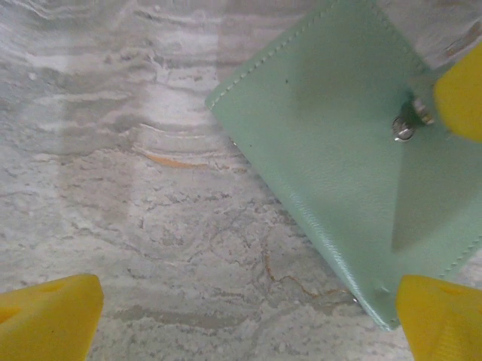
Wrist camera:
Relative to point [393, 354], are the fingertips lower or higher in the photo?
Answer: higher
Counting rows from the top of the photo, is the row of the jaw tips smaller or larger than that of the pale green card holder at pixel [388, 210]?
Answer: larger
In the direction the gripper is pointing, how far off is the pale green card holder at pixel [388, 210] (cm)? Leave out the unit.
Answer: 1.4
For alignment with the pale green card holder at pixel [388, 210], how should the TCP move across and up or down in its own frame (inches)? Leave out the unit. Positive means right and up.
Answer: (+1.8, +0.9)
